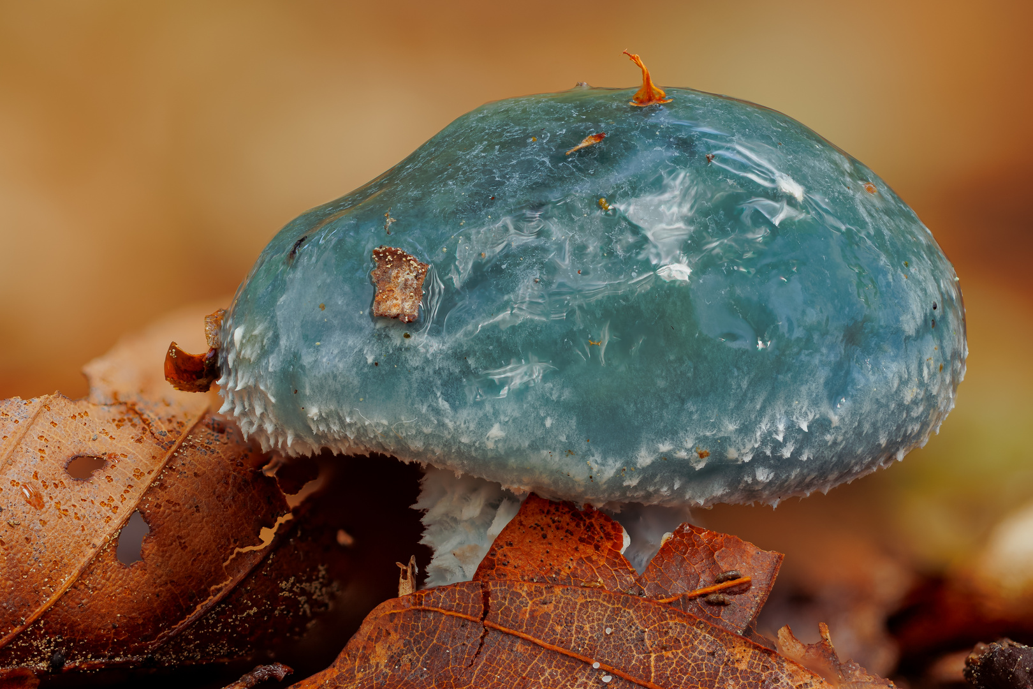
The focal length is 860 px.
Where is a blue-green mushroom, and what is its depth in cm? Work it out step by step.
Location: (606, 309)
Edges: (223, 325), (962, 303)
Span in the image = sqrt((962 - 223)**2 + (325 - 303)**2) = 739 px
Real span ~ 4.0 cm
Distance from the camera = focal length * real span / span in the image = 860 * 4.0 / 739 = 4.7 cm
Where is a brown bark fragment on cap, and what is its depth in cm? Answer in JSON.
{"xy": [398, 284], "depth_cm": 4.6}
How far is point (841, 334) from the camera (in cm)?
4.6
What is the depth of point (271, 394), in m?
0.049
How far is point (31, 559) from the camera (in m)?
0.051
